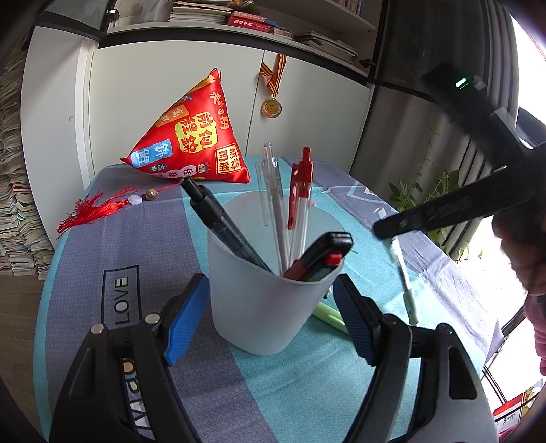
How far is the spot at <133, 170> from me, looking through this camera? The camera is 32.4 cm from the spot at <133, 170>.
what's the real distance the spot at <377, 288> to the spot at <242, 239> roughly 18.6 cm
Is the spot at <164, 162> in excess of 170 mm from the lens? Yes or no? Yes
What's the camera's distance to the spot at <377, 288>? About 20.8 cm.
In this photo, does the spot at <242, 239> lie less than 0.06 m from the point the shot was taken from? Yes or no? No
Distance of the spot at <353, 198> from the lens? Looks like 39.7 cm.
